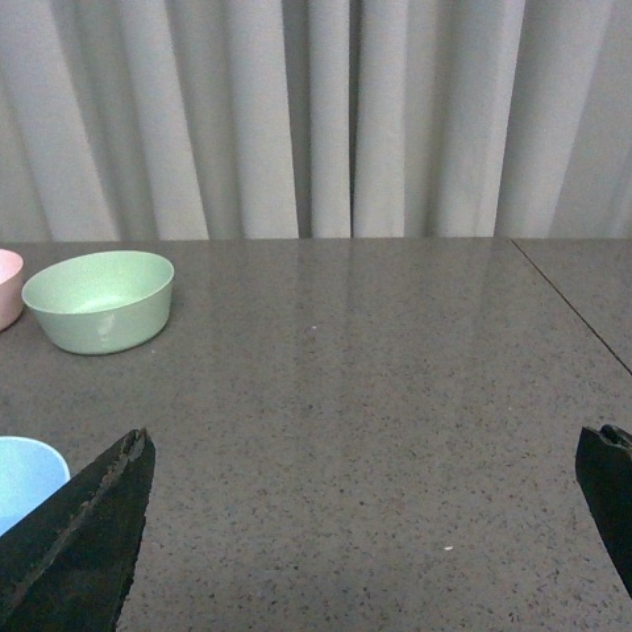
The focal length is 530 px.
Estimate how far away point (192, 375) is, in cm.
39.0
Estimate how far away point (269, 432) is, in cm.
33.6
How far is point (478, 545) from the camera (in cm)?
26.1
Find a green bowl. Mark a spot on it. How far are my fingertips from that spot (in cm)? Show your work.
Where the fingertips would meet: pixel (348, 440), depth: about 10.0 cm
Green bowl: pixel (103, 299), depth: about 48.8 cm
Ahead = object depth - fingertip depth = 48.8 - 10.0 = 38.8 cm
Right of the fingertips: about -19.8 cm
Down from the fingertips: about -4.4 cm
Distance = sqrt(ahead^2 + right^2 + down^2) = sqrt(38.8^2 + (-19.8)^2 + (-4.4)^2) = 43.8 cm
